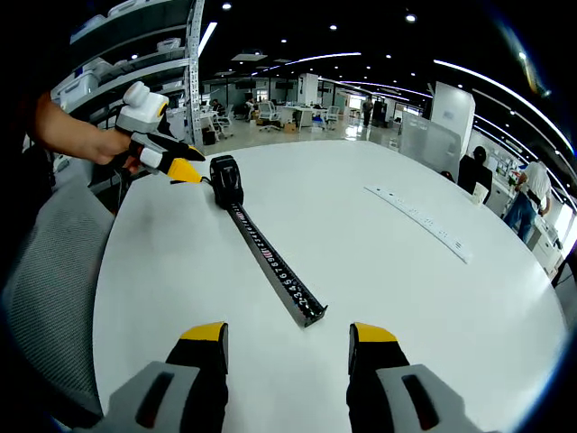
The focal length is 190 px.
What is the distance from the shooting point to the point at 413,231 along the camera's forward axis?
284 millimetres

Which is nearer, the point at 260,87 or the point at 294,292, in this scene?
the point at 294,292

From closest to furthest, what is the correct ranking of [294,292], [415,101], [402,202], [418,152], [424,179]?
[294,292]
[402,202]
[424,179]
[418,152]
[415,101]

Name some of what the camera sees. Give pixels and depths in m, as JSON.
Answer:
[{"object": "hook", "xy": [311, 316], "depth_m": 0.162}]

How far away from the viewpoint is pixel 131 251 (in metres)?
0.215

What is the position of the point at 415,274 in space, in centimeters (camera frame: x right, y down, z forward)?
(16.7, 6.0, 21.2)

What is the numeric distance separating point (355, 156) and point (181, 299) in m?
0.608

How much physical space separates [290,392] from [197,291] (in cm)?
13.9

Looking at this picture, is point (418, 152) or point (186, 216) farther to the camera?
point (418, 152)

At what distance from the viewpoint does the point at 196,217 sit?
0.283 m

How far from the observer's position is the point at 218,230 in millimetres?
262

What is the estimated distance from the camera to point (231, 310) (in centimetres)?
17.2

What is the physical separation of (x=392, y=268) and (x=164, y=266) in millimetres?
296

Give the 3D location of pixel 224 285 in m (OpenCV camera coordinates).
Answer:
(-0.072, 0.060, 0.193)

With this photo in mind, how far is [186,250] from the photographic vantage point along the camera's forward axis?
0.750 ft

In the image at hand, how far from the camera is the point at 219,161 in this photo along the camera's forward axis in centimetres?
29.7

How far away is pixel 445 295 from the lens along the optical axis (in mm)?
182

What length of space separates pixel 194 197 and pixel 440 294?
43.9 centimetres
